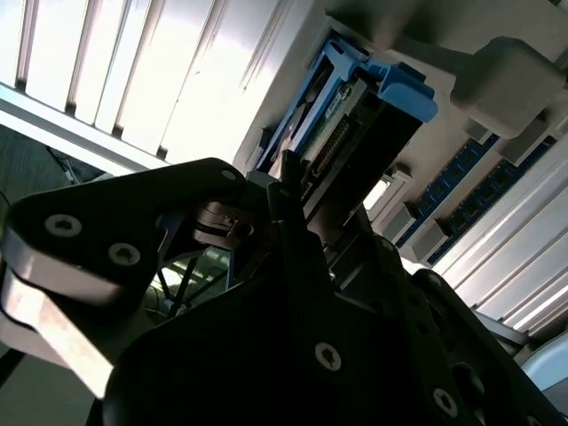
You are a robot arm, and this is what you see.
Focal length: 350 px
Question: Work out how far the surface at (90, 116) is from the surface at (91, 340). (Unit: inches)
Answer: 10.9in

Question: Camera distance of the surface at (91, 340), in inches?
Answer: 2.5in

Question: What distance separates the surface at (27, 74) from the camera, in inches?
Answer: 10.8in

Question: Say whether the surface at (264, 140) sits closer to the lens than the surface at (368, 294) does. Reply YES or NO.
Answer: NO

Question: What's the 3D distance the surface at (264, 140) to the surface at (416, 250), in inches?
Answer: 6.8in

